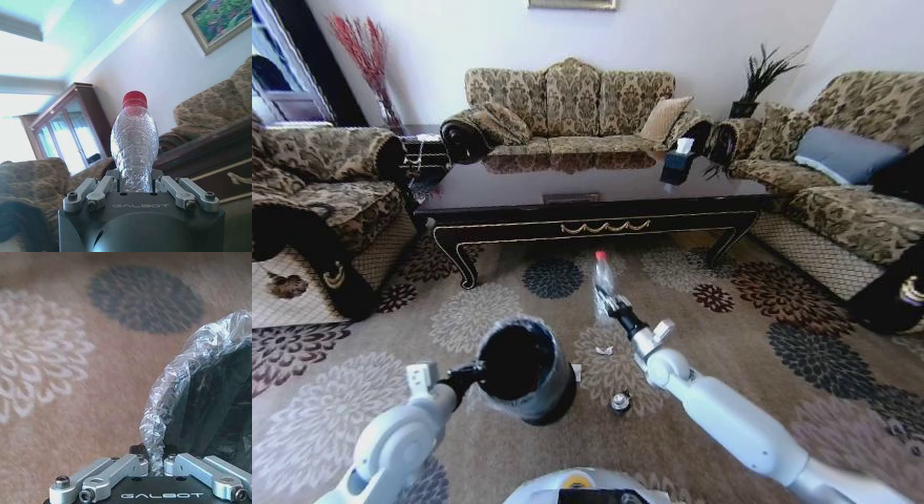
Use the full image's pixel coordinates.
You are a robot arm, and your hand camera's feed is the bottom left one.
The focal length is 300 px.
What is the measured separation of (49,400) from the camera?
0.620 m

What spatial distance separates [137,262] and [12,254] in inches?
16.70

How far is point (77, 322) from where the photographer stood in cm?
80.7

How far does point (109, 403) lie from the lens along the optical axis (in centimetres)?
64.3

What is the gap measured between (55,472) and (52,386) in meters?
0.198

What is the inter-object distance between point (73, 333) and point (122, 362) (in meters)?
0.154

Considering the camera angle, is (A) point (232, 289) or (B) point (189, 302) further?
(A) point (232, 289)

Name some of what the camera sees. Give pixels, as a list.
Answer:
- crinkled clear liner [234,339]

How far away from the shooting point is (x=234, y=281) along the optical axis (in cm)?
112.1

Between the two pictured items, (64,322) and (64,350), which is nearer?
(64,350)

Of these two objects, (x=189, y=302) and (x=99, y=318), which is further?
(x=189, y=302)

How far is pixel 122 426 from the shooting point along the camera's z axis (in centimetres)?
60.6

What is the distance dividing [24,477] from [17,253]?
780mm

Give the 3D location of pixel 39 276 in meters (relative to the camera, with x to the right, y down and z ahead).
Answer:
(-0.262, -0.309, 0.925)

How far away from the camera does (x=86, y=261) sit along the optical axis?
3.396 ft

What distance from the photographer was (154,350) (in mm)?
780

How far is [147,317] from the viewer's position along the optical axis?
2.860ft

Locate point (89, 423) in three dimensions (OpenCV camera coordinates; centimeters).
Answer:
(-7.2, 9.1, 59.8)
